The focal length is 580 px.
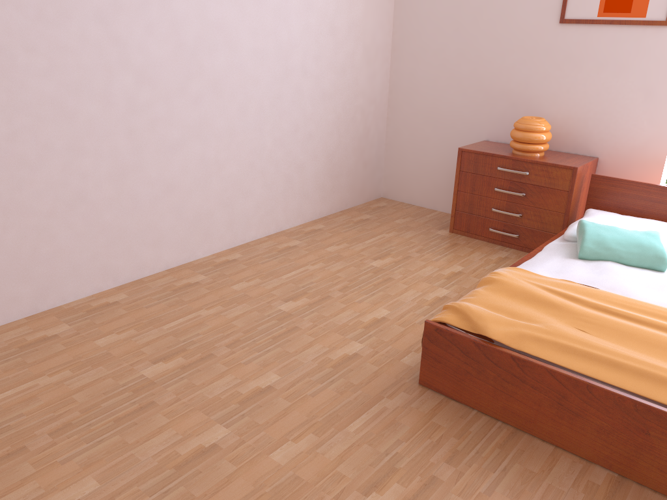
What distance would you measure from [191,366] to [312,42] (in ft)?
7.91

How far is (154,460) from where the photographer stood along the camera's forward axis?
1.94 metres

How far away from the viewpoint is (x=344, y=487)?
6.07 ft

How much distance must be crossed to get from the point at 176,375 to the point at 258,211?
1.69m

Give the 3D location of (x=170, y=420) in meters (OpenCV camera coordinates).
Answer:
(-0.60, 0.63, 2.13)

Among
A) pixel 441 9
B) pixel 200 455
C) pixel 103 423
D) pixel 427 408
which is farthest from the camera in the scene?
pixel 441 9

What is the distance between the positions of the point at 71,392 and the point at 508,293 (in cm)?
183

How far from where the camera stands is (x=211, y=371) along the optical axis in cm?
244

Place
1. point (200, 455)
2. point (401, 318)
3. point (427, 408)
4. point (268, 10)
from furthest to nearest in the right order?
1. point (268, 10)
2. point (401, 318)
3. point (427, 408)
4. point (200, 455)

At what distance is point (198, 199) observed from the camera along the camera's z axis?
3.48 metres

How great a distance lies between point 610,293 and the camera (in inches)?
97.5

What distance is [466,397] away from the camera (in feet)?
7.41

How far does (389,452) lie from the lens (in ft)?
6.60

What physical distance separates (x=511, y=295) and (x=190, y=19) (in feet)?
7.23

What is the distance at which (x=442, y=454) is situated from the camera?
2006 millimetres

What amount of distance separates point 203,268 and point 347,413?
5.21 feet

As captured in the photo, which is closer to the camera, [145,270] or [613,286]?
[613,286]

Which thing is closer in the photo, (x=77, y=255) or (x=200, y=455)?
(x=200, y=455)

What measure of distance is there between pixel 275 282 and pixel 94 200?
1051 mm

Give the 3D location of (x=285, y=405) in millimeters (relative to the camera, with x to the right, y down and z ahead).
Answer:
(-186, 602, 2239)

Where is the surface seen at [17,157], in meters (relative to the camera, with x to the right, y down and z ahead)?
(-1.43, -0.42, 2.61)

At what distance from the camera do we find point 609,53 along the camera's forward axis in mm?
3613

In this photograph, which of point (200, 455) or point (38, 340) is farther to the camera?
point (38, 340)
